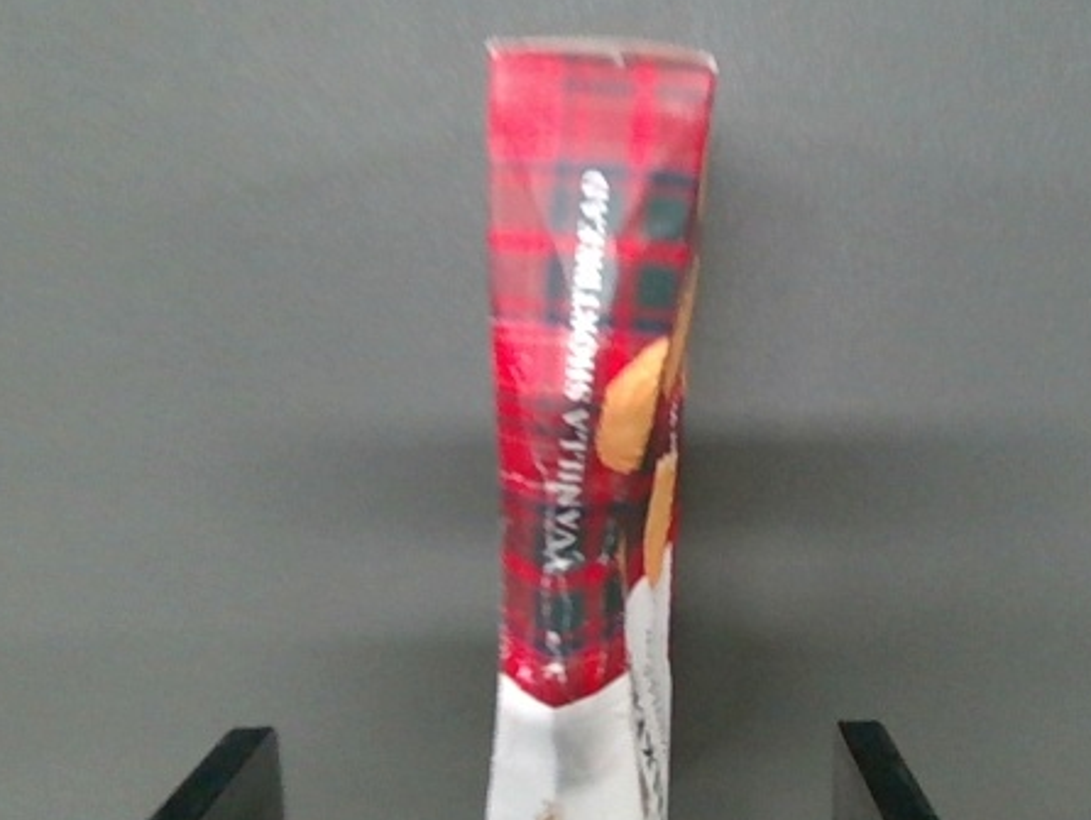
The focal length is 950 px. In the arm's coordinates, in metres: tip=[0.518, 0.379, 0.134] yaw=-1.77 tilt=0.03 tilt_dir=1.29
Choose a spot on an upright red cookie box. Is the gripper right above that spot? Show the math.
Upright red cookie box: pixel (588, 441)
Where the gripper would land: (563, 672)
Offset right in the image ≈ 0.005 m
Offset up in the image ≈ 0.046 m
Image right, in the arm's axes = (cos(yaw), sin(yaw)) = (cos(-1.77), sin(-1.77)) = (-0.198, -0.980)
Image up, in the arm's axes = (-sin(yaw), cos(yaw)) = (0.980, -0.198)
Move = offset right * image right + offset up * image up = 0.005 * (-0.198, -0.980) + 0.046 * (0.980, -0.198) = (0.044, -0.014) m
Goal = tip + move = (0.518, 0.379) + (0.044, -0.014) = (0.562, 0.365) m
Length of the move = sqrt(0.044^2 + (-0.014)^2) = 0.046 m
Lined up (within 0.02 m)? 0.046 >= 0.02, so no
